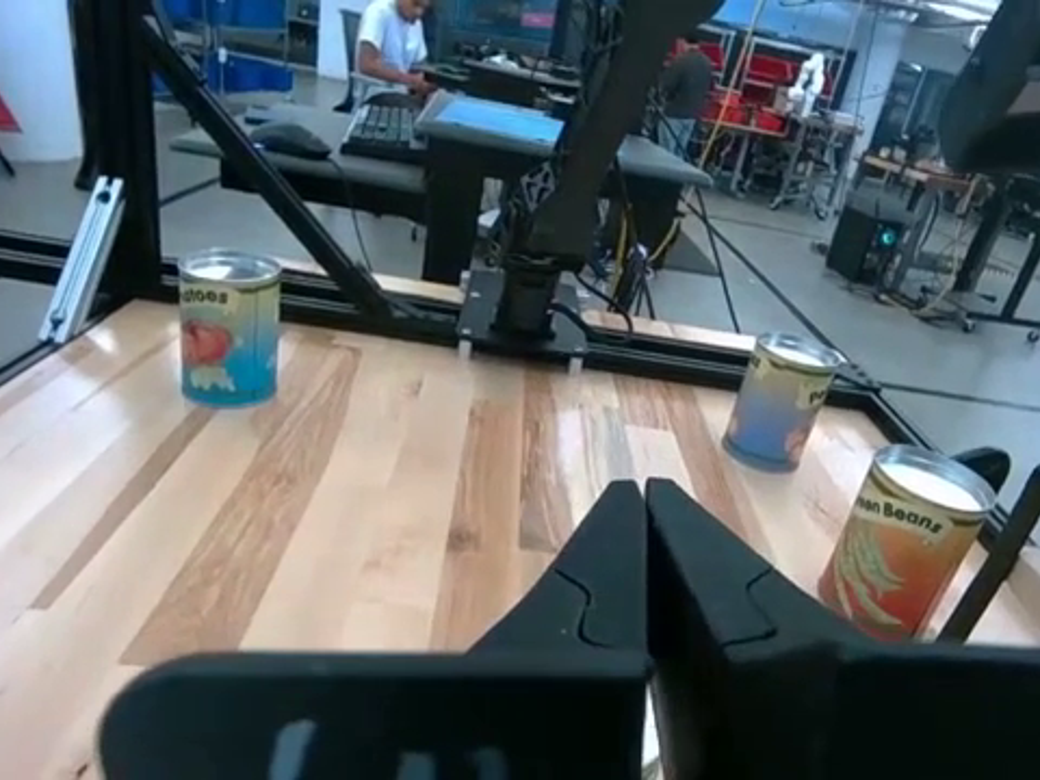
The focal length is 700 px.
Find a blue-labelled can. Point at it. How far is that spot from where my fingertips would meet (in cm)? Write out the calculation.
Where the fingertips would meet: at (630, 513), depth ≈ 10.9 cm
Blue-labelled can: at (230, 280), depth ≈ 48.3 cm
Forward = object depth - fingertip depth = 48.3 - 10.9 = 37.4 cm
Right of the fingertips ≈ -24.1 cm
Down from the fingertips ≈ -9.7 cm
Distance = √(forward² + right² + down²) = √(37.4² + (-24.1)² + (-9.7)²) = 45.5 cm
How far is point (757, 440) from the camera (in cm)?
58.3
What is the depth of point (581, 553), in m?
0.078
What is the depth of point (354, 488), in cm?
45.9
